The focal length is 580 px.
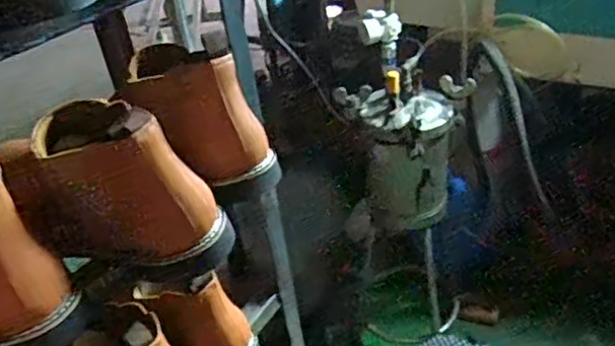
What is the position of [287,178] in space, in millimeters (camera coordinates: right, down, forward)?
(-41, 12, 1367)

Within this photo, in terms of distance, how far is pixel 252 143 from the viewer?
0.566 m

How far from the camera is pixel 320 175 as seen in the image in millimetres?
1348

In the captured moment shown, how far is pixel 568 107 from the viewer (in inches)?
48.38

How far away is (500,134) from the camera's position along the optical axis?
145.5cm

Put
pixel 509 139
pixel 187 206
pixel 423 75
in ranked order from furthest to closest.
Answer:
pixel 509 139
pixel 423 75
pixel 187 206

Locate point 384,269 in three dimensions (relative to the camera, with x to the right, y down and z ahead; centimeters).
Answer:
(18.4, 22.9, 135.3)

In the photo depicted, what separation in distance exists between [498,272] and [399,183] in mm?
369

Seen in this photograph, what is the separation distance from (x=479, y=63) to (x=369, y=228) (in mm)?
447

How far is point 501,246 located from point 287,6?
1026 mm

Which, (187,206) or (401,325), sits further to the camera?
(401,325)

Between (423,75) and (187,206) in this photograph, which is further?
(423,75)

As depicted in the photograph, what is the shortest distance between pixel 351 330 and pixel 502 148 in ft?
1.986

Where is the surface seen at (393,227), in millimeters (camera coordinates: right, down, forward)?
(197, 124, 1290)

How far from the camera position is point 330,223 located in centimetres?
138.0

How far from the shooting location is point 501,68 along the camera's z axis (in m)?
1.113

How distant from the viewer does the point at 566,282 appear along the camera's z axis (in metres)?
1.198

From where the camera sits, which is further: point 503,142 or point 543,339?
point 503,142

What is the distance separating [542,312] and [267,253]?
81.3cm

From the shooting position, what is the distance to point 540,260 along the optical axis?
50.13 inches

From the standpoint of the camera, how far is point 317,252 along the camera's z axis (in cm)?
142.9

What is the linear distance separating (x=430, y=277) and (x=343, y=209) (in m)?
0.255

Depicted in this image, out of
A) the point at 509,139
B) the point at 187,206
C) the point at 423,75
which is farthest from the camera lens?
the point at 509,139
